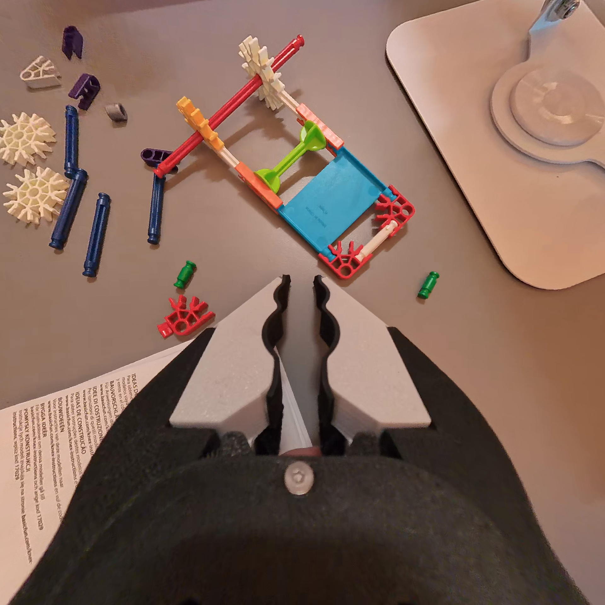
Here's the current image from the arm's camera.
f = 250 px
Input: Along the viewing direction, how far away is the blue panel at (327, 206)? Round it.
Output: 16 cm
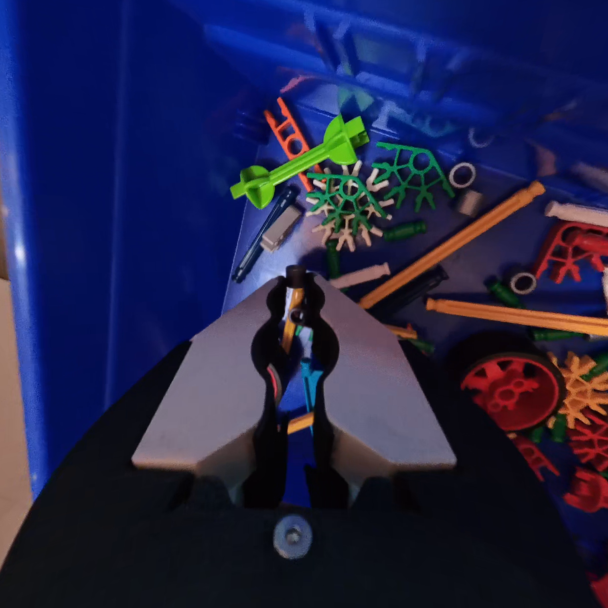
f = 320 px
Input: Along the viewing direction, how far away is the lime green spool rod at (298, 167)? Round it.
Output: 14 cm
